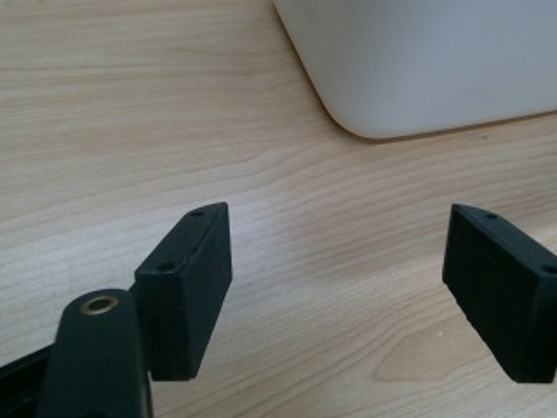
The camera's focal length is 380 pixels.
Prompt: Find the distance between the spot at (364, 63) and the camera.
A: 305 mm
B: 184 mm
Response: B

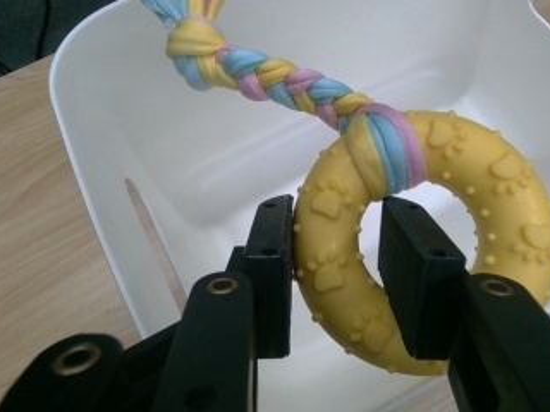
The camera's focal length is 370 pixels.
Prompt: Find the distance between the spot at (478, 47) and the camera.
A: 412 mm
B: 1026 mm
C: 651 mm
D: 261 mm
Response: D

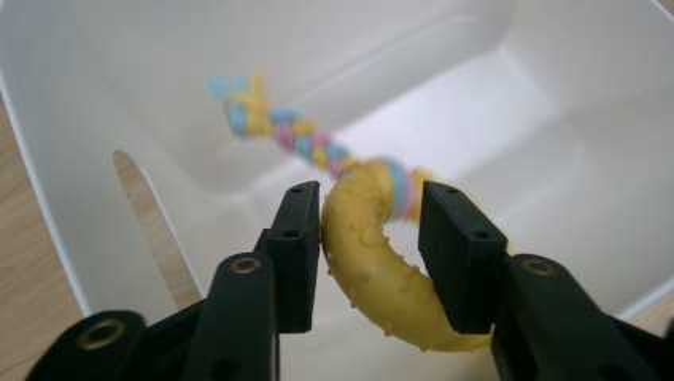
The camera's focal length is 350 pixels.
Prompt: Find the distance between the spot at (592, 78) and the camera.
A: 213 mm
B: 102 mm
Response: A

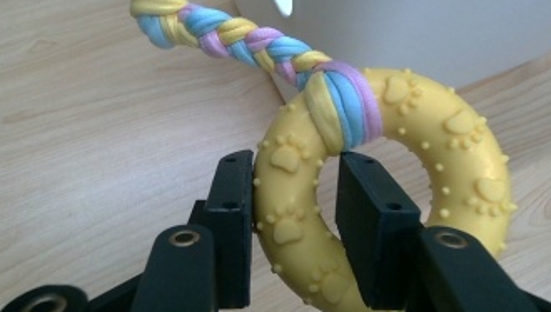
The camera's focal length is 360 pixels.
Prompt: Find the distance between the spot at (454, 112) and the camera.
A: 266 mm
B: 154 mm
C: 89 mm
Response: C

